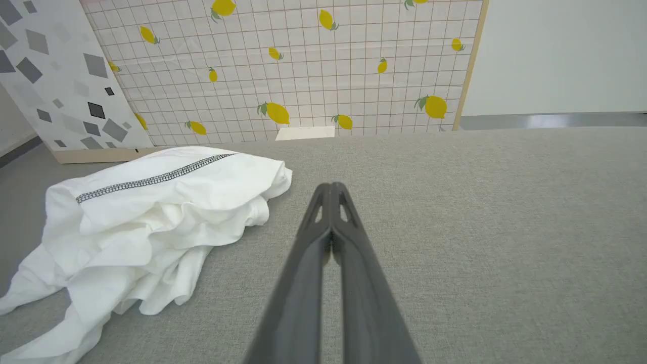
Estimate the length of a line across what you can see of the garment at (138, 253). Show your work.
Actual size: about 13.4 cm
Opposite edges: (95, 173), (166, 304)
Size in the image = sqrt((166 - 95)^2 + (304 - 173)^2) = 149 px
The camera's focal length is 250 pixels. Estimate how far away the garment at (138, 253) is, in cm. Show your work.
Depth = focal length * actual size / size in the image = 250 * 13.4 / 149 = 22.5 cm
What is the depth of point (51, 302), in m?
0.23
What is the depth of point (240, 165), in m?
0.27
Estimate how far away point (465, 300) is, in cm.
20.0
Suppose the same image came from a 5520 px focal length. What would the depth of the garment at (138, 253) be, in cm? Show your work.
Depth = focal length * actual size / size in the image = 5520 * 13.4 / 149 = 496.4 cm
